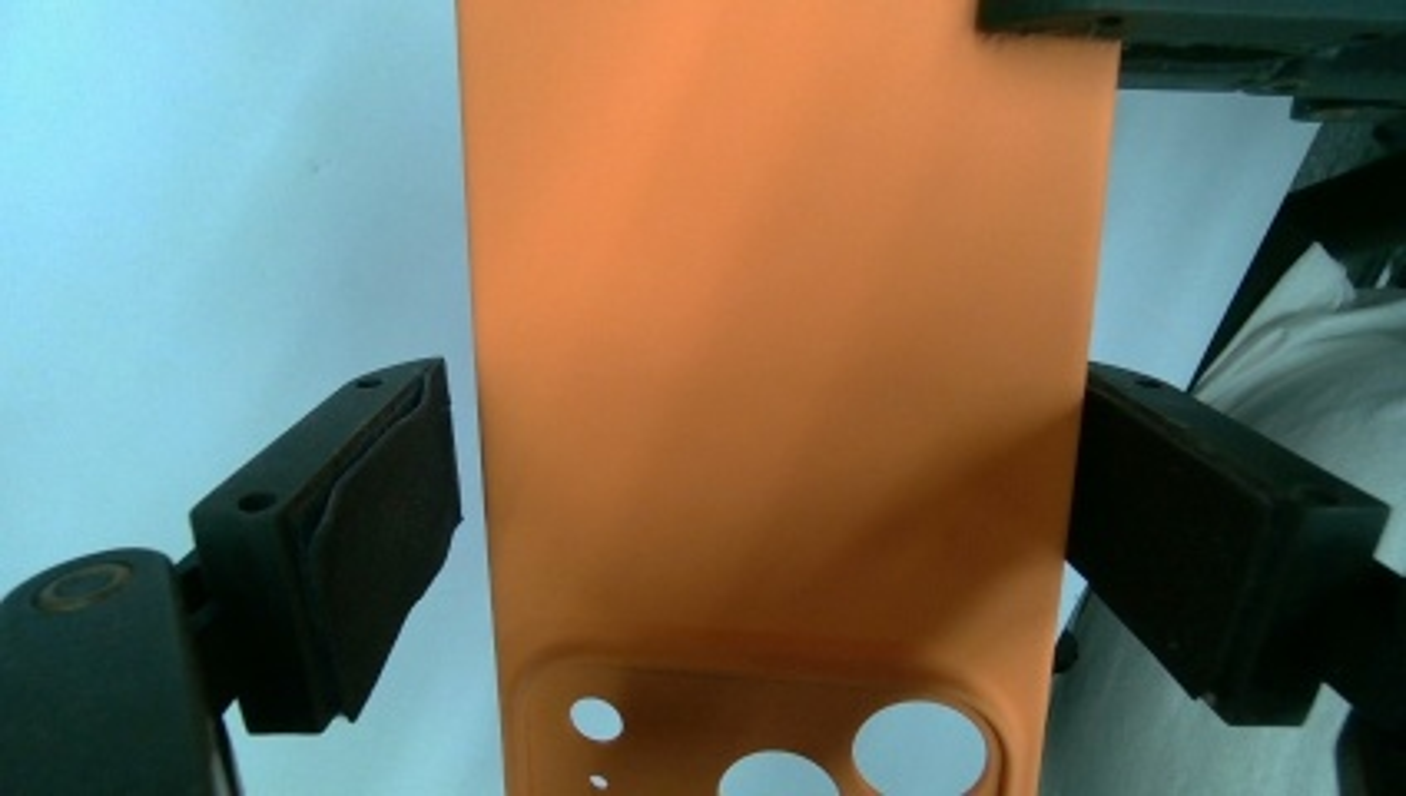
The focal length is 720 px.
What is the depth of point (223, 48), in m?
0.17
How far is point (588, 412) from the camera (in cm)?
8.1
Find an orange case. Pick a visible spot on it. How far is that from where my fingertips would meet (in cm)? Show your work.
Where the fingertips would meet: pixel (768, 439), depth: about 11.2 cm
Orange case: pixel (787, 177), depth: about 7.4 cm
Forward = object depth - fingertip depth = 7.4 - 11.2 = -3.8 cm
Right of the fingertips: about -0.2 cm
Down from the fingertips: about -2.9 cm
Distance = sqrt(forward^2 + right^2 + down^2) = sqrt((-3.8)^2 + (-0.2)^2 + (-2.9)^2) = 4.8 cm
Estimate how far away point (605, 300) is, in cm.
7.8
